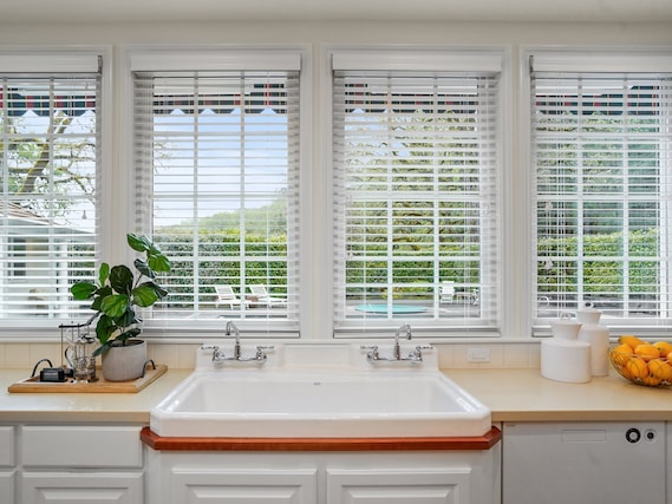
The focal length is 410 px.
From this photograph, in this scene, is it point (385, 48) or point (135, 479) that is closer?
point (135, 479)

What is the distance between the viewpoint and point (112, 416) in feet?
4.69

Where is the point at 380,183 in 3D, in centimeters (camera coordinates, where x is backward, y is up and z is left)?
(-205, 34, -22)

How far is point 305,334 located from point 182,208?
2.92 ft

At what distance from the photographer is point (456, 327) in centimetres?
209

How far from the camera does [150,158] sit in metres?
2.03

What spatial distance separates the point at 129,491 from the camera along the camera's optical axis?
1.43 meters

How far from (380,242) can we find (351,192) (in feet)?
0.95

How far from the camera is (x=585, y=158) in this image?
211 cm

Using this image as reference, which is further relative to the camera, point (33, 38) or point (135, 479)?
point (33, 38)

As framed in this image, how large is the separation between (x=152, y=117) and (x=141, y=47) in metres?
0.34

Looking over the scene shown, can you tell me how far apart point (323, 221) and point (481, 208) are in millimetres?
807

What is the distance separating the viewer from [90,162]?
204 centimetres

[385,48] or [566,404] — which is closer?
[566,404]

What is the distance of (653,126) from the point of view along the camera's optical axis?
2123mm

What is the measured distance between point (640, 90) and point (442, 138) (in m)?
1.04

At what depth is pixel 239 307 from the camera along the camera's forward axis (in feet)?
6.76

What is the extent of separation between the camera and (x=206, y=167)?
6.69ft

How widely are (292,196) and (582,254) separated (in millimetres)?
1504

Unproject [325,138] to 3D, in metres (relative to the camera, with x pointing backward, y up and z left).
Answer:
(-2.02, 0.56, 0.05)

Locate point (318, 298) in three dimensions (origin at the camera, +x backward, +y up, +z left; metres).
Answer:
(-2.02, -0.23, 0.09)
